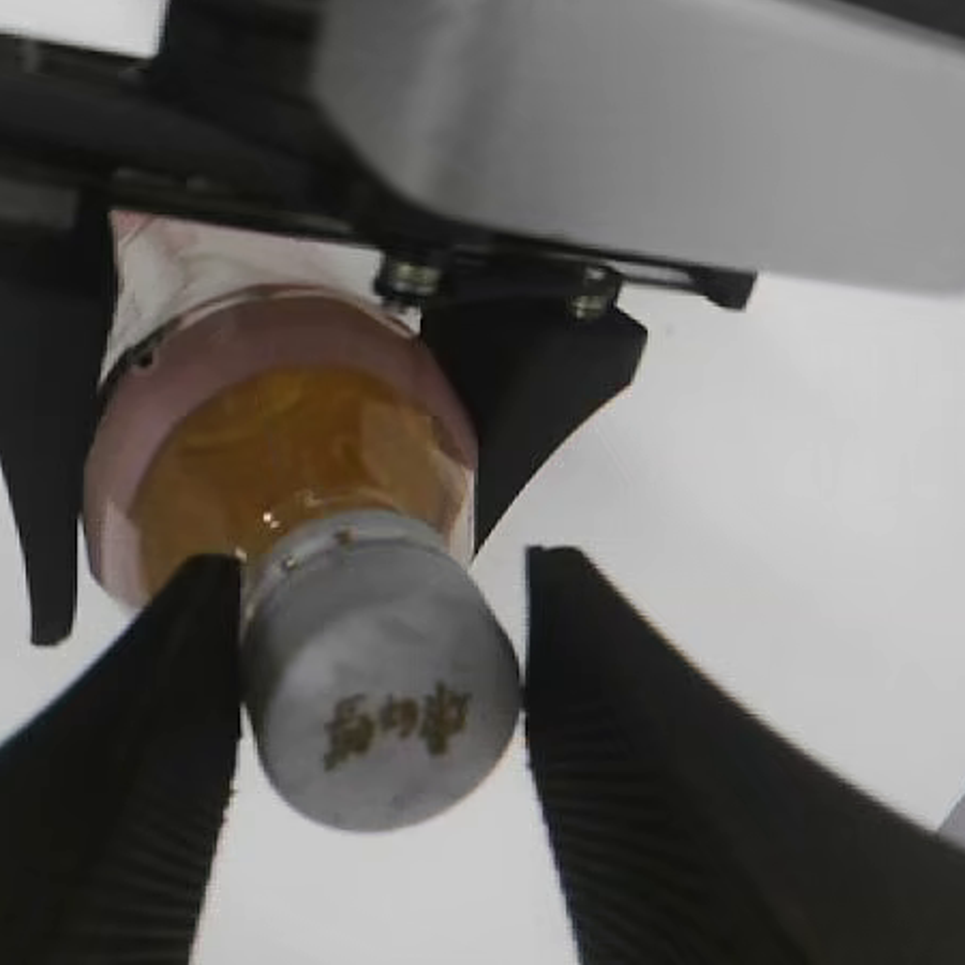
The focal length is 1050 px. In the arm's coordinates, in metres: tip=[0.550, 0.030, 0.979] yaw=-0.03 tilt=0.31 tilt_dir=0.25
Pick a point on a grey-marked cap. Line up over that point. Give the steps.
Grey-marked cap: at (382, 698)
Where the gripper would land: (387, 632)
Gap right in the picture ≈ -0.006 m
Gap up in the picture ≈ 0.004 m
Picture right, in the arm's axes = (cos(yaw), sin(yaw)) = (cos(-0.03), sin(-0.03)) = (1.000, -0.030)
Picture up, in the arm's axes = (-sin(yaw), cos(yaw)) = (0.030, 1.000)
Move = gap right * picture right + gap up * picture up = -0.006 * (1.000, -0.030) + 0.004 * (0.030, 1.000) = (-0.006, 0.004) m
New position = tip + move = (0.550, 0.030) + (-0.006, 0.004) = (0.544, 0.034) m
Length of the move = sqrt((-0.006)^2 + 0.004^2) = 0.007 m
Lined up before the move (within 0.02 m)? 0.007 < 0.02, so yes
